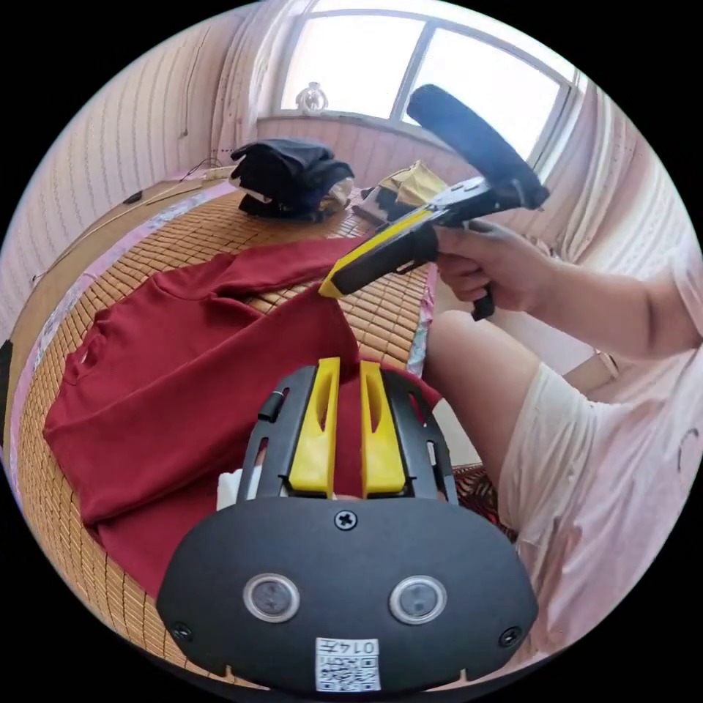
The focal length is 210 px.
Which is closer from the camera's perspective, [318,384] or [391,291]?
[318,384]

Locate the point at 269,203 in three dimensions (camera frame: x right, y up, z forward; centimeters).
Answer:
(-21.2, 38.6, 40.2)

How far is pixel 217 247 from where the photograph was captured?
360 mm

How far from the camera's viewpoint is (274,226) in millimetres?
434

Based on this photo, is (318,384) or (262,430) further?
(318,384)

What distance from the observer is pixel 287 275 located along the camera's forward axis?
324 millimetres

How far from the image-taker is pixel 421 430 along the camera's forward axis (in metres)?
0.078

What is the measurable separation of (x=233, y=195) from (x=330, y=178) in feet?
1.440

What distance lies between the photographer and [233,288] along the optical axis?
282mm

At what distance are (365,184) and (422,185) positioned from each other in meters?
0.855

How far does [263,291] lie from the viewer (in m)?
0.306

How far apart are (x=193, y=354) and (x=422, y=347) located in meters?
0.361

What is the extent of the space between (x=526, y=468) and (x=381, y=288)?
14.66 inches

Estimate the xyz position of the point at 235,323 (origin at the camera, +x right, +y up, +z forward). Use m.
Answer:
(-0.169, 0.051, 0.264)

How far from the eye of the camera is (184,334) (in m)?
0.237

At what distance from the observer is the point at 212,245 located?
360mm

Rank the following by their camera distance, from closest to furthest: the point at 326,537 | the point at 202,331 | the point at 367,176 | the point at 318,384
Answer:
the point at 326,537 < the point at 318,384 < the point at 202,331 < the point at 367,176

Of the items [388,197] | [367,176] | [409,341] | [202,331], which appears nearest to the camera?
[202,331]

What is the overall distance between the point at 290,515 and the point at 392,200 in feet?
1.989

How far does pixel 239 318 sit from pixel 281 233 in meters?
0.281

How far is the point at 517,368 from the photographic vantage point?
0.242 m

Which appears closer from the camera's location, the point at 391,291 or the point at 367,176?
the point at 391,291

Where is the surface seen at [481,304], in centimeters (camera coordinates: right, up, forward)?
(12.2, 5.2, 17.3)
